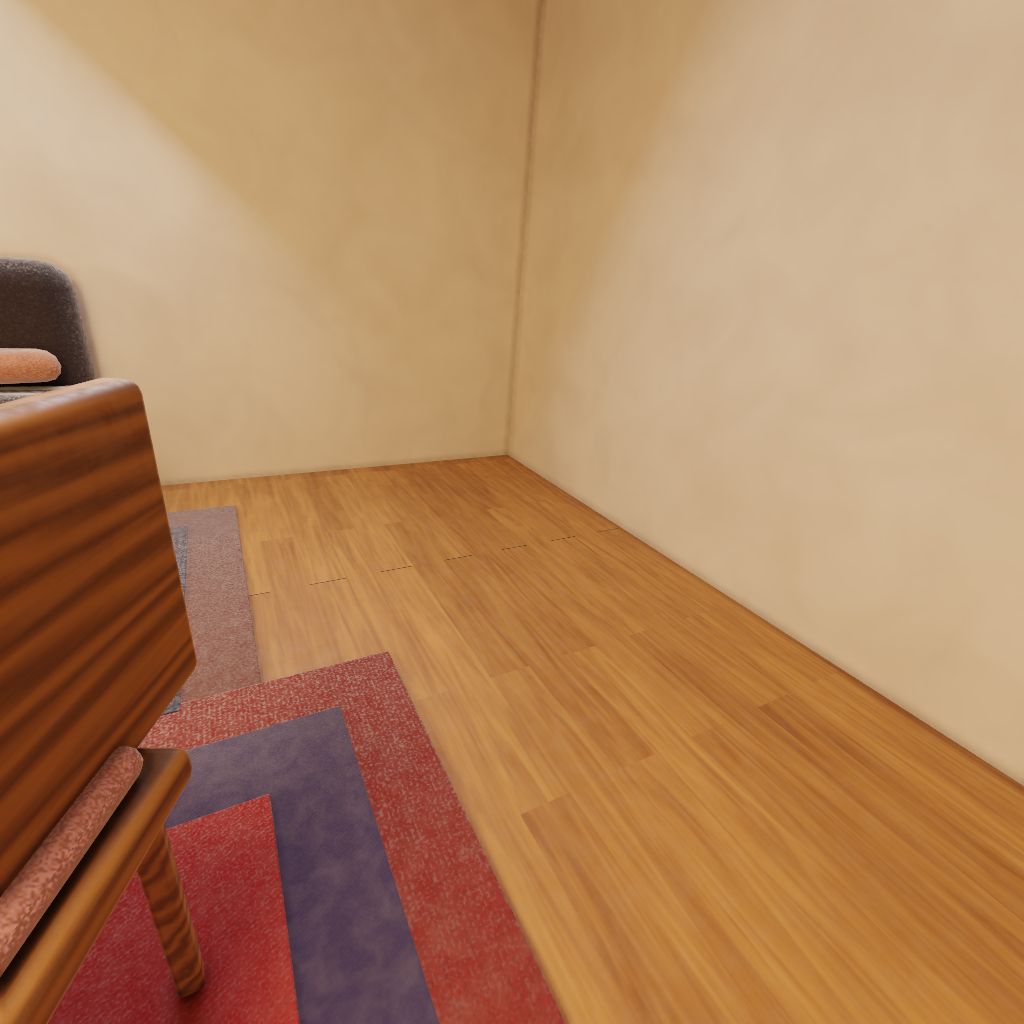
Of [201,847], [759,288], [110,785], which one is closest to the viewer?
[110,785]

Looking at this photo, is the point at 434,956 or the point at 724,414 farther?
the point at 724,414

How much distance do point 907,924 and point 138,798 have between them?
56.29 inches

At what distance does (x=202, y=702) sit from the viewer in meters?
1.441

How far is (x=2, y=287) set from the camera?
2.129 m

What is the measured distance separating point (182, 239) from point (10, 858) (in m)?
2.756

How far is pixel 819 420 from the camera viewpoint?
1.780m

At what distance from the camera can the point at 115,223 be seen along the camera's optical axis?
234.6 cm

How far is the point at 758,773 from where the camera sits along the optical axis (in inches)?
54.86

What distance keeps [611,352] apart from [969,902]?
2.303 m

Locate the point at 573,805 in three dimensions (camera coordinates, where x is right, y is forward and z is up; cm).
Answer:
(14.8, 126.7, -70.7)

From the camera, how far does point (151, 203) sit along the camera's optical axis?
2.377 meters

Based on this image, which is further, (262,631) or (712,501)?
(712,501)

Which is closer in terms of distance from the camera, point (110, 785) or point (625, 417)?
point (110, 785)

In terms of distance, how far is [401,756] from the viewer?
4.359 feet

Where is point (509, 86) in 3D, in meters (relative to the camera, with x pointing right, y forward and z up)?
(-0.014, 2.882, 2.333)

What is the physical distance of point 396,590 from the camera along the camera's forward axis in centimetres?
206.7

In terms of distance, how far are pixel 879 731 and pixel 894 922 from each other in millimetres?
608

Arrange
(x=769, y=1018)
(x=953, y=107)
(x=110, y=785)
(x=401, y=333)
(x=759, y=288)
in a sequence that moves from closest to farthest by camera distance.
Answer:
(x=110, y=785) → (x=769, y=1018) → (x=953, y=107) → (x=759, y=288) → (x=401, y=333)

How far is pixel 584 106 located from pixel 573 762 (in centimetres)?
294.3

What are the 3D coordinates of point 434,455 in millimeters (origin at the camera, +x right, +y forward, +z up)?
(-520, 3529, 379)

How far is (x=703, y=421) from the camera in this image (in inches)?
87.05

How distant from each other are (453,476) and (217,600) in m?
1.666
